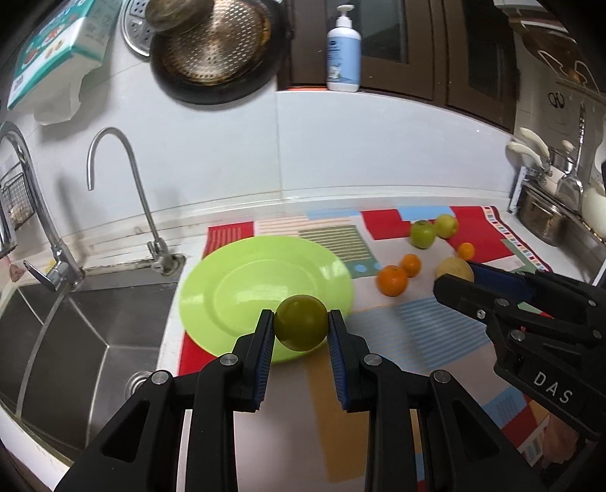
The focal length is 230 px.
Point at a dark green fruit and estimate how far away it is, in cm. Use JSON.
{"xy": [302, 316], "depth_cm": 10.8}
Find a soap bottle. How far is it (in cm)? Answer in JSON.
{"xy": [345, 67], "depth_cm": 29.9}
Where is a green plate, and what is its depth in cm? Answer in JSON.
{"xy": [249, 275], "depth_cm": 32.0}
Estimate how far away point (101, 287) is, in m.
0.33
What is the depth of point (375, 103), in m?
0.34
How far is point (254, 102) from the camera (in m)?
0.31
